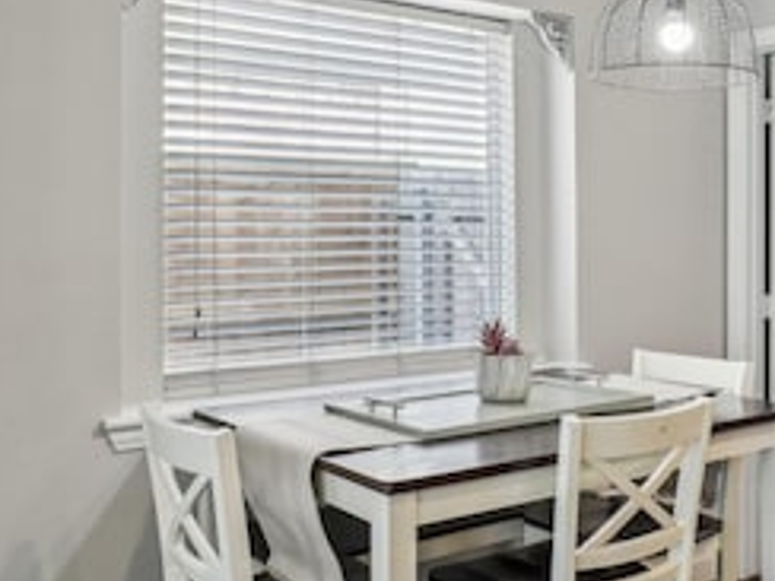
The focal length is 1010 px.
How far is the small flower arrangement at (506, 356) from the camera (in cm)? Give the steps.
Endpoints: (502, 320), (496, 404)
True size ~ 23.1 cm
Size in the image = sqrt((502 - 496)**2 + (404 - 320)**2) = 84 px
Distance = focal length * true size / size in the image = 1010 * 23.1 / 84 = 277.8 cm
